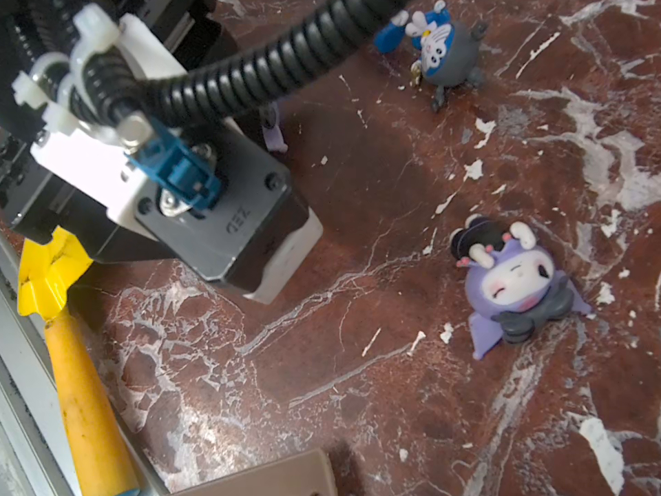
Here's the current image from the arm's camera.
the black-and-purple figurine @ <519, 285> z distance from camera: 19 cm
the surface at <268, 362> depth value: 24 cm
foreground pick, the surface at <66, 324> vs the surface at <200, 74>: the surface at <200, 74>
